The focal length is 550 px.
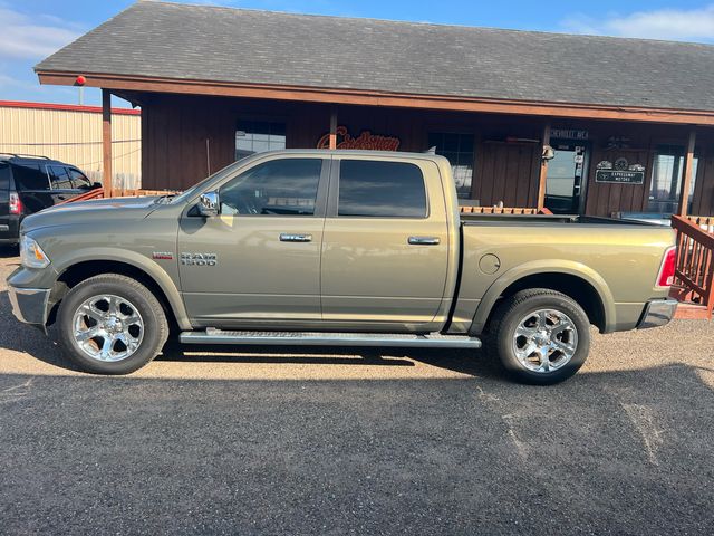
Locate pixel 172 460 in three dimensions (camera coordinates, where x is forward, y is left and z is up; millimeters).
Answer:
(3238, 1082, -1128)

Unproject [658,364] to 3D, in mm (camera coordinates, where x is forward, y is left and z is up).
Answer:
(5305, -2897, -926)

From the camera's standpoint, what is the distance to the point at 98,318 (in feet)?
14.8

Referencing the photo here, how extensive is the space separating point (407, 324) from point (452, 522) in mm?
2094

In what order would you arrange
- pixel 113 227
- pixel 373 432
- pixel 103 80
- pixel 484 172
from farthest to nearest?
pixel 484 172 → pixel 103 80 → pixel 113 227 → pixel 373 432

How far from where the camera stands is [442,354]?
5445mm

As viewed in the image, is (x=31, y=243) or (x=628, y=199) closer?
(x=31, y=243)

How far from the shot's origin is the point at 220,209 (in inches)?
175

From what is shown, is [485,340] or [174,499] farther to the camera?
[485,340]

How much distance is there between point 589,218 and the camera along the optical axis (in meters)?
6.12

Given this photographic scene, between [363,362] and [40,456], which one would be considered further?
[363,362]

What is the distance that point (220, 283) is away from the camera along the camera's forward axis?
450 cm

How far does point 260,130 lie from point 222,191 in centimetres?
790

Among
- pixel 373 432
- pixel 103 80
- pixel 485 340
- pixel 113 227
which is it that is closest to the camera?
pixel 373 432

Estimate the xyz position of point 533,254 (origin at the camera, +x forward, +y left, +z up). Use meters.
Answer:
(4.56, -1.46, 0.12)

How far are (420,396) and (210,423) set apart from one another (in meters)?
1.59

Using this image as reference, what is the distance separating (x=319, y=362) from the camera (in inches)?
198

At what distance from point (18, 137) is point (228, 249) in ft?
84.8

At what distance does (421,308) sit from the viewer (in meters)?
4.63

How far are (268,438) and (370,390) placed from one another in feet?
3.64

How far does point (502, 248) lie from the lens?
4.54 m

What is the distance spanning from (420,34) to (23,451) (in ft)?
41.3

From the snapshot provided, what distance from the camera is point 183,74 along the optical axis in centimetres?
932
